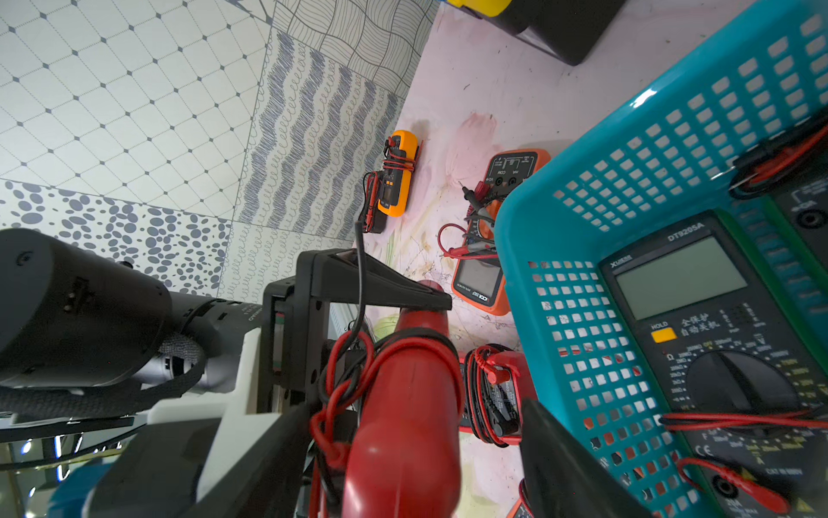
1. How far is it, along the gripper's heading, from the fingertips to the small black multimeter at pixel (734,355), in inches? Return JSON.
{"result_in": 2.7}
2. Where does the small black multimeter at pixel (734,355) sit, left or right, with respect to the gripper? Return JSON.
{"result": "right"}
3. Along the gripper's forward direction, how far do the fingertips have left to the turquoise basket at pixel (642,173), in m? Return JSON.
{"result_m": 0.145}
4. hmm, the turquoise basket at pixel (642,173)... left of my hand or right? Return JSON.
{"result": "right"}
